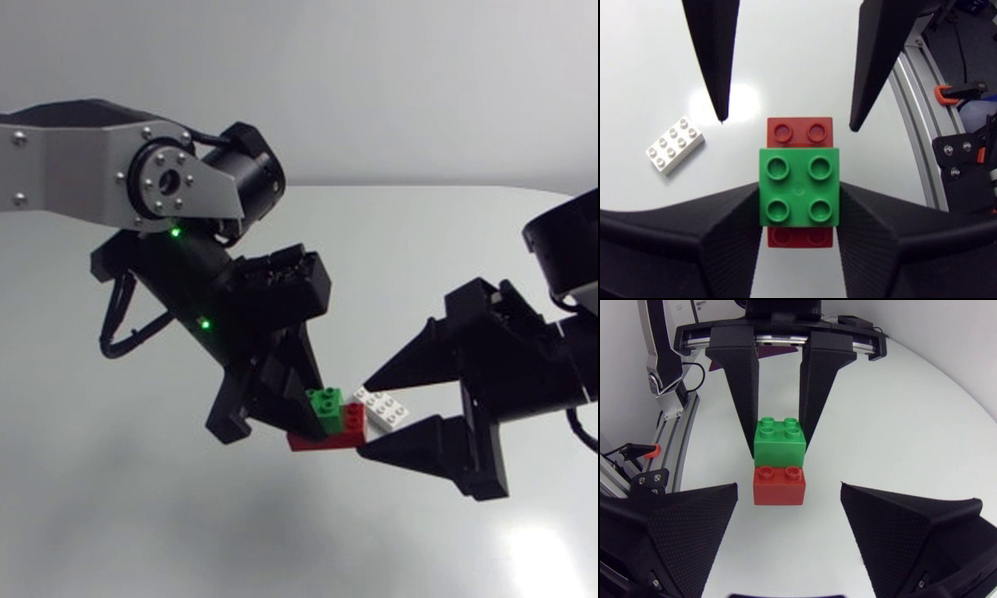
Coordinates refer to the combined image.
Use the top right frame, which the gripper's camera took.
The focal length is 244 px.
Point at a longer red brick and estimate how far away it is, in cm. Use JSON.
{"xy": [799, 132], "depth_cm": 12.0}
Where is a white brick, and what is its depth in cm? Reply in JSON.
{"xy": [675, 145], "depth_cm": 23.8}
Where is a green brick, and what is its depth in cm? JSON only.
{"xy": [799, 186], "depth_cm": 9.6}
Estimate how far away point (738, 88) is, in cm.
30.3
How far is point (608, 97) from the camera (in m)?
0.27
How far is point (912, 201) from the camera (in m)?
0.27
